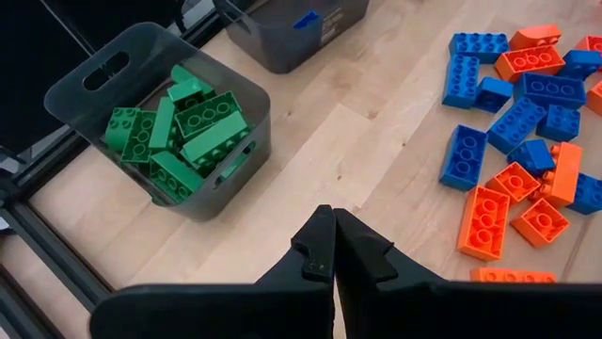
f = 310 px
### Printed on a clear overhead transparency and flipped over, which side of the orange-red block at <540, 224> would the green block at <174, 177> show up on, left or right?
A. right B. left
A

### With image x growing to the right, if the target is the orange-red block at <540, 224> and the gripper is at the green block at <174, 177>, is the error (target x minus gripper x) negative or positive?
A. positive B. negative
A

